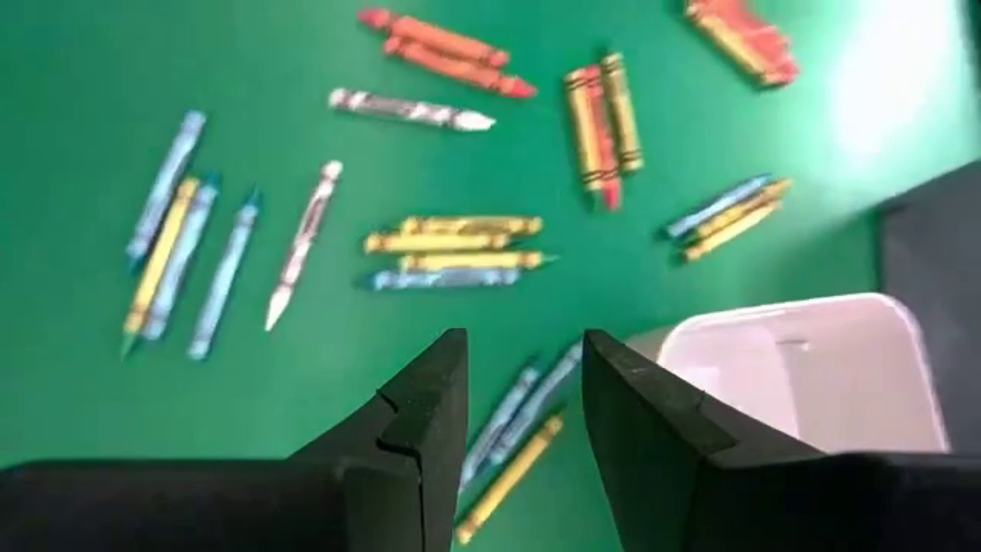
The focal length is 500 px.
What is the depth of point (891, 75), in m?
0.370
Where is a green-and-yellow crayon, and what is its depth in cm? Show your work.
Location: (189, 186)
Edges: (121, 354), (191, 178)
Size in the image = sqrt((191 - 121)**2 + (354 - 178)**2) = 189 px
Real size ~ 9.3 cm
Distance = focal length * real size / size in the image = 500 * 9.3 / 189 = 24.6 cm
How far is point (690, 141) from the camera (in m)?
0.326
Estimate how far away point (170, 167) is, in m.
0.255
